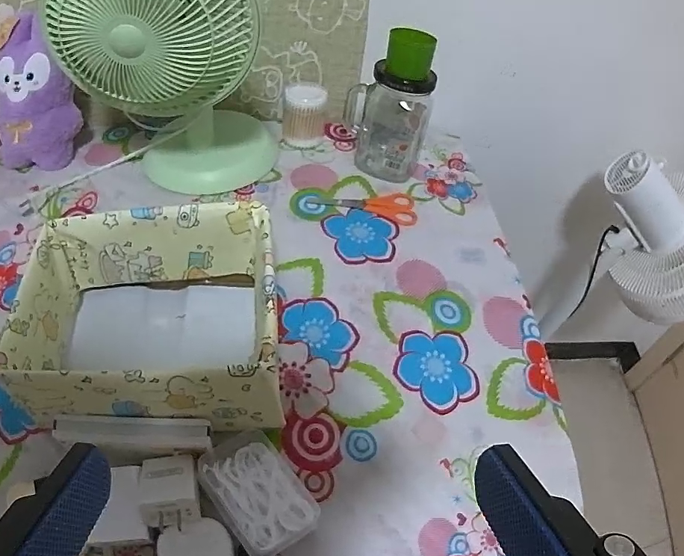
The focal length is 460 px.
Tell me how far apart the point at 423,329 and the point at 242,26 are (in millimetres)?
317

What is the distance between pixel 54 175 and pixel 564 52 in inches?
29.44

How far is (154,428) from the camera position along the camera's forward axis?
0.29 meters

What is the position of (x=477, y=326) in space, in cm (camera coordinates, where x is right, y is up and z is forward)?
(13.4, -4.5, 43.9)

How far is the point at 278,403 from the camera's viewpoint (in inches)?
11.77

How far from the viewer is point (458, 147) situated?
2.123 feet

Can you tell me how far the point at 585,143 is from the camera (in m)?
0.71

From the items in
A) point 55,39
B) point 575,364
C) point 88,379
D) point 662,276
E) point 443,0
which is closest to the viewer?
point 88,379

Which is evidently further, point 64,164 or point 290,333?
point 64,164

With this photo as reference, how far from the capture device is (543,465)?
1.150 feet

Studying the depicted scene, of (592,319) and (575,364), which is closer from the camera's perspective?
(592,319)

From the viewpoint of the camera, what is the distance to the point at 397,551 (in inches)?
11.55

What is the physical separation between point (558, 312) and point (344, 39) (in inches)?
24.81

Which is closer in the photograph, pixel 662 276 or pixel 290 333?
pixel 290 333

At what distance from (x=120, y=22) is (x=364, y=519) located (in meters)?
0.44

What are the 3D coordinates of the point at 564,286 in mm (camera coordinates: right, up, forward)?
(537, -11, 1015)

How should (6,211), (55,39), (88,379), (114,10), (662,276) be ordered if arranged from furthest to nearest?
(662,276), (6,211), (55,39), (114,10), (88,379)

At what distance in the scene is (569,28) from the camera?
0.55m

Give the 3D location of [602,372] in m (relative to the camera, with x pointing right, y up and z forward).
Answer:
(0.868, -0.288, 1.323)

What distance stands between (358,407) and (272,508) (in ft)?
0.37

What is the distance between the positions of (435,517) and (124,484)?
0.766ft

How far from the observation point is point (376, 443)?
0.35m

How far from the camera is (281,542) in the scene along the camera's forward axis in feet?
0.90
